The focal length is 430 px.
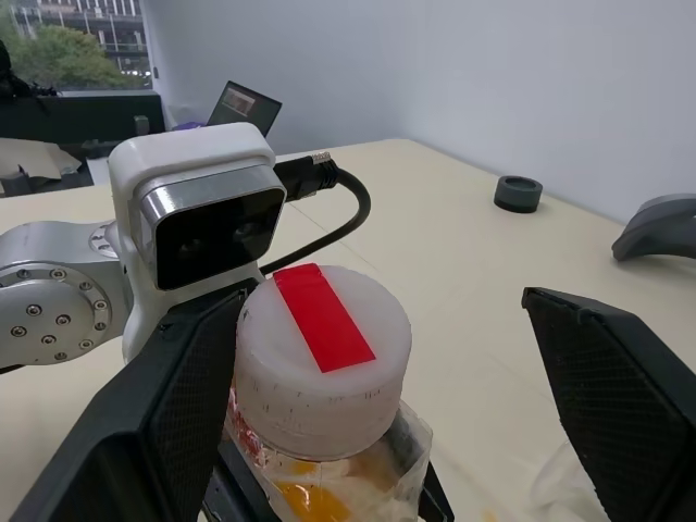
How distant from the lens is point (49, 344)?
18.5cm

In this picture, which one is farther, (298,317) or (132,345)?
(132,345)

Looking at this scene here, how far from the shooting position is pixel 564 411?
0.278 feet

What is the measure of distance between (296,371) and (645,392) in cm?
5.9

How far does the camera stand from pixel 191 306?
3.16 inches

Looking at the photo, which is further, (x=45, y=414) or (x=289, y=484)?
(x=45, y=414)

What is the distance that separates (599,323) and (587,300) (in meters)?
0.013

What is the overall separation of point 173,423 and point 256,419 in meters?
0.034

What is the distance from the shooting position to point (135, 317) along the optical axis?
17.3 cm

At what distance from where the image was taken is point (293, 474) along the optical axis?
97 millimetres

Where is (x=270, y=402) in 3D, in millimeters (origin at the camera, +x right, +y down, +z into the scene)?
(-14, 29, 88)

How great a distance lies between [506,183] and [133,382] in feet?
2.225

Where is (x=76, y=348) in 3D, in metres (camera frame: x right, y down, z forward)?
(-0.119, 0.039, 0.194)

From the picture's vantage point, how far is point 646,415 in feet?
0.206

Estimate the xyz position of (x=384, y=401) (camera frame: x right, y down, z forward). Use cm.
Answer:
(1.0, 3.0, 9.0)

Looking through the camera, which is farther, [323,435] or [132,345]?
[132,345]

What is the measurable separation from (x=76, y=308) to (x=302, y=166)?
117mm

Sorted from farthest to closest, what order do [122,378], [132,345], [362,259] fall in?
1. [362,259]
2. [132,345]
3. [122,378]

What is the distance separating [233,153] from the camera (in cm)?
12.8

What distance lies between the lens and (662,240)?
1.610ft

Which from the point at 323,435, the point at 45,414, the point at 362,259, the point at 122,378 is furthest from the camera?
the point at 362,259

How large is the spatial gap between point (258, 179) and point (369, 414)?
0.074 meters

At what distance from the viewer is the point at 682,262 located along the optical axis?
0.541 m
